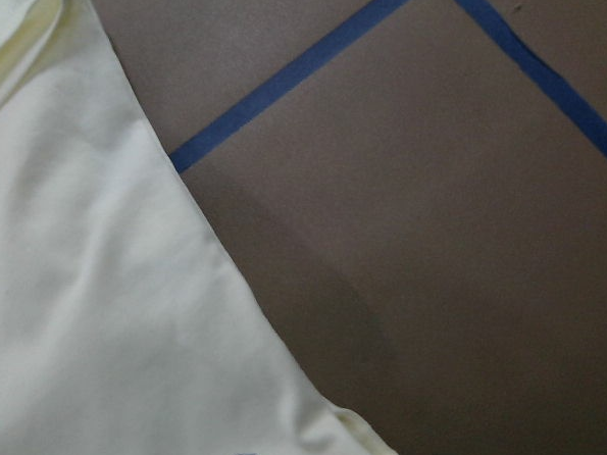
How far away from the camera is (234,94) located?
0.202 m

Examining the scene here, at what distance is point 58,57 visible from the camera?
0.200m

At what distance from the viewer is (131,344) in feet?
0.591

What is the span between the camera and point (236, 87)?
0.663 feet

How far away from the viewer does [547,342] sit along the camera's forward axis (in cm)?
17.4

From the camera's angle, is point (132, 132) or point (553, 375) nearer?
point (553, 375)

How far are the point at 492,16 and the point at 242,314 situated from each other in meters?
0.160

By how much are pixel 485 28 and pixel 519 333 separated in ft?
0.408

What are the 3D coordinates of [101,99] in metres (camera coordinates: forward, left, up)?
(0.199, 0.086, 0.054)

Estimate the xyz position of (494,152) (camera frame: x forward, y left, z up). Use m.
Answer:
(0.187, -0.076, 0.030)

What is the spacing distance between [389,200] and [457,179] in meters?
0.028

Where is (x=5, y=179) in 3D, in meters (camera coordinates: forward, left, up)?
(0.191, 0.121, 0.020)

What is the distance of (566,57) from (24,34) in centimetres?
22.5

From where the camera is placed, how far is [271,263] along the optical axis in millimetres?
188

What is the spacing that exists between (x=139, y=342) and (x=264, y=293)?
51 millimetres

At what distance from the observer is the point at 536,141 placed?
18.6 cm

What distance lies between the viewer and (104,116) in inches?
7.77

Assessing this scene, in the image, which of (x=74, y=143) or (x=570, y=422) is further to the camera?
(x=74, y=143)

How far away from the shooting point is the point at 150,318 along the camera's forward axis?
7.11 inches

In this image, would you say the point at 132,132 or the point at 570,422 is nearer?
the point at 570,422

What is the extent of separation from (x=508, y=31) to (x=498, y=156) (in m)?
0.055
